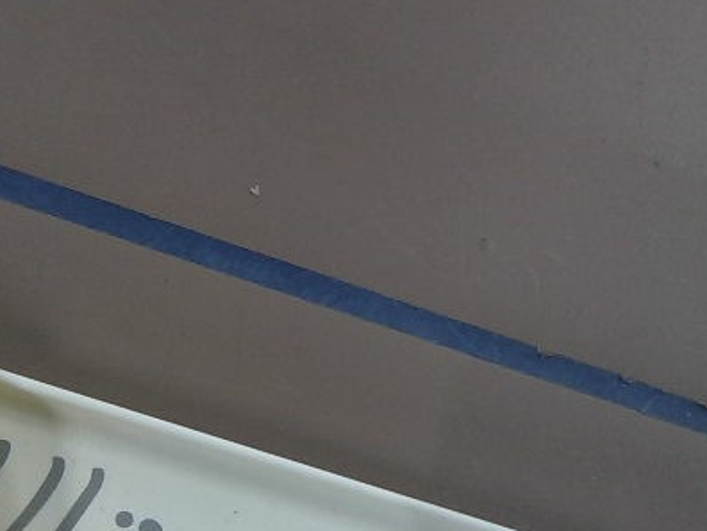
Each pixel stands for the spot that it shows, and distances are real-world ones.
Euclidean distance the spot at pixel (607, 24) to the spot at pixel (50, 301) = 21.5 cm
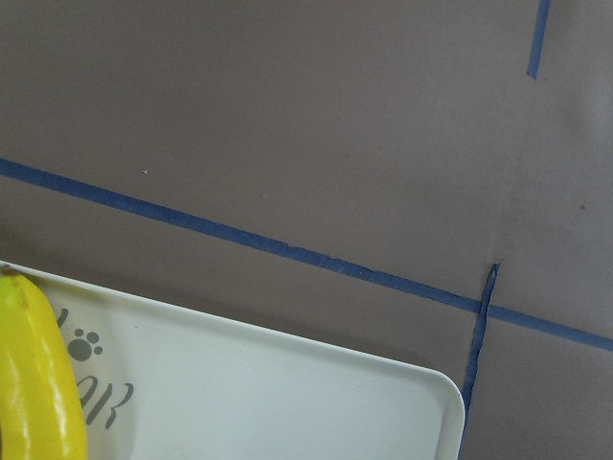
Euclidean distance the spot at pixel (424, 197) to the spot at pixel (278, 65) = 15.0 cm
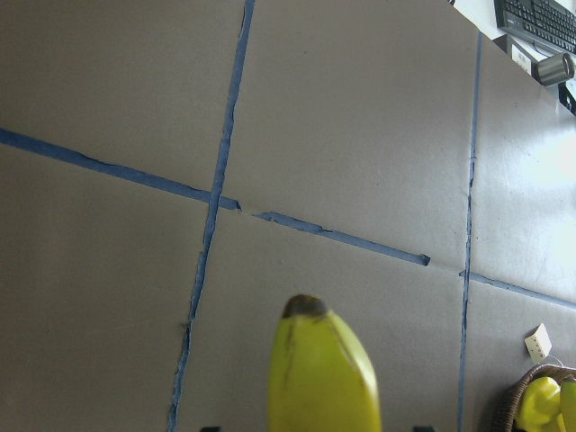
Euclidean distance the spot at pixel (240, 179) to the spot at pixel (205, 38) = 13.1 cm
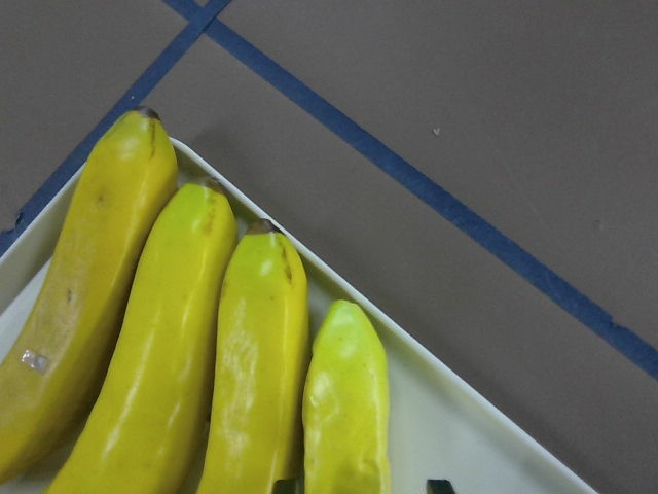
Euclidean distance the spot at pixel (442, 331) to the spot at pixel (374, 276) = 3.7 cm
